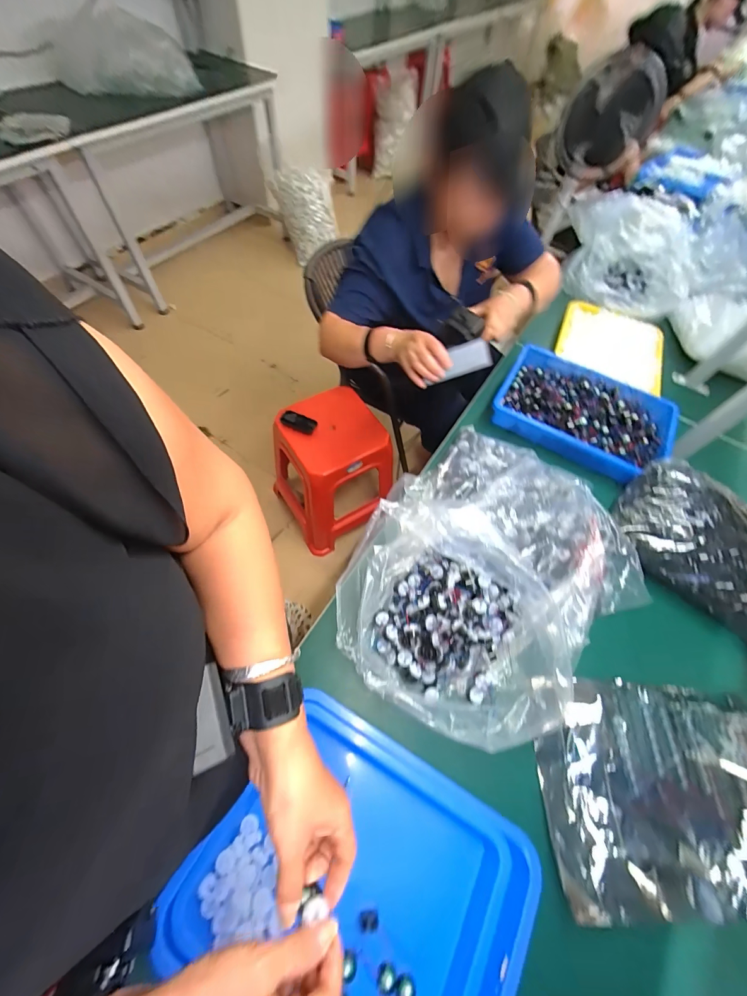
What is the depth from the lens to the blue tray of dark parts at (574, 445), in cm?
79.9
